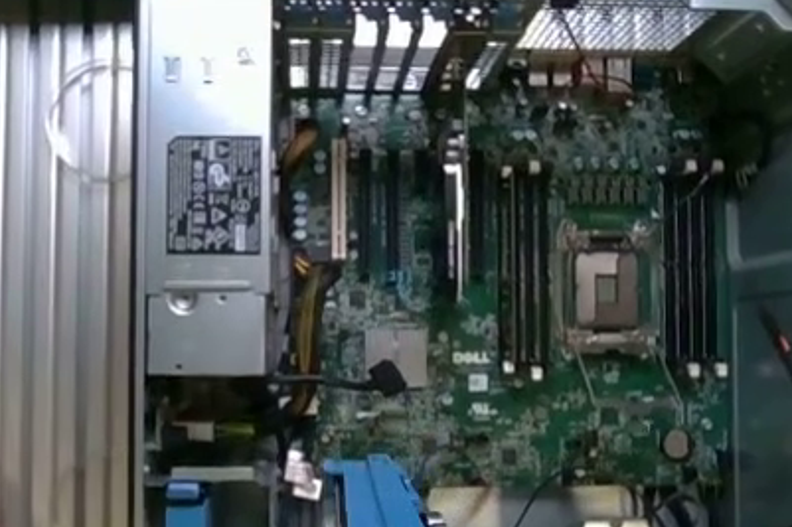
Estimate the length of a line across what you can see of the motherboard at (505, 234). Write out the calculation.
Physical size ~ 29.1 cm
Edges: (500, 89), (514, 485)
Size in pixels = sqrt((514 - 500)**2 + (485 - 89)**2) = 396 px
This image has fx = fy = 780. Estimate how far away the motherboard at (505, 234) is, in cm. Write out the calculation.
Depth = focal length * physical size / size in pixels = 780 * 29.1 / 396 = 57.3 cm
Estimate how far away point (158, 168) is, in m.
0.42
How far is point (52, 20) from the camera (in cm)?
59.1
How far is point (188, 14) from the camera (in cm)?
41.9
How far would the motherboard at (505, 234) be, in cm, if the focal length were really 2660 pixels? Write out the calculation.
Depth = focal length * physical size / size in pixels = 2660 * 29.1 / 396 = 195.5 cm
